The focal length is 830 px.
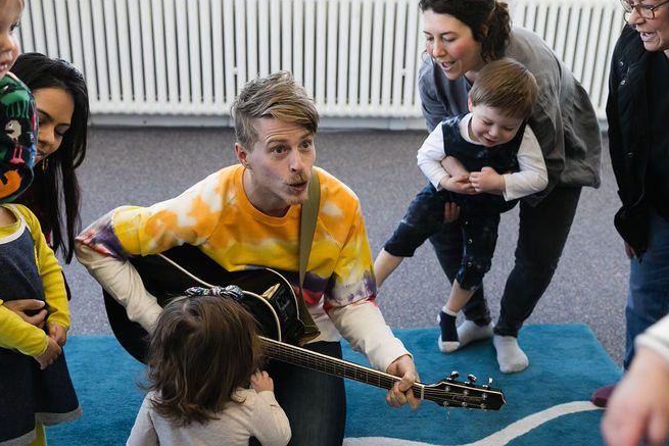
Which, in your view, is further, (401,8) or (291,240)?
(401,8)

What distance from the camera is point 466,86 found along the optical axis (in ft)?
8.20

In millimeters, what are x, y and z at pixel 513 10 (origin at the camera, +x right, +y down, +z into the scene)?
(1032, -1225, 4749)

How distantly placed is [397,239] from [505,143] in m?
0.50

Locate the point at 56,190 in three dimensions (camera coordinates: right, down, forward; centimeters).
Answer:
(-68, -8, 205)

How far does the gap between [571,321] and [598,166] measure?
2.40 feet

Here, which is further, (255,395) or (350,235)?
(350,235)

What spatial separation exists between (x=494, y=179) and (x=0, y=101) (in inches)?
54.3

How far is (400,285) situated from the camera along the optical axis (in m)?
3.23

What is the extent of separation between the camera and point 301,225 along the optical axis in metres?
2.06

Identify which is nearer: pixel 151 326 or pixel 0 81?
pixel 0 81

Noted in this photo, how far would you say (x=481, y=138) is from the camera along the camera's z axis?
92.0 inches

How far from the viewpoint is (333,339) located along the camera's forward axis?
7.32ft

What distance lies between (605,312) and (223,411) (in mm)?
1806

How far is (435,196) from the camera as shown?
8.45ft

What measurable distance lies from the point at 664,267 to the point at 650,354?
1.65 m

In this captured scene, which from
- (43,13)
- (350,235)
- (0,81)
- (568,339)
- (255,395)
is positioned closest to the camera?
(0,81)

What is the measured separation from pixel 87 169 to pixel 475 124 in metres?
2.63

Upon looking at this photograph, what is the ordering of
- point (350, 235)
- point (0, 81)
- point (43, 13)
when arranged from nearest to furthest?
1. point (0, 81)
2. point (350, 235)
3. point (43, 13)

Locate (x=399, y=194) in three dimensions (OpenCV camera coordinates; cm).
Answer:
(33, -14, 415)

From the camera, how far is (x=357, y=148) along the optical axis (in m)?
4.85

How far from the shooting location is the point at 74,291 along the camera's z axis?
3.12 m

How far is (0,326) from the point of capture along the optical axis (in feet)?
5.82
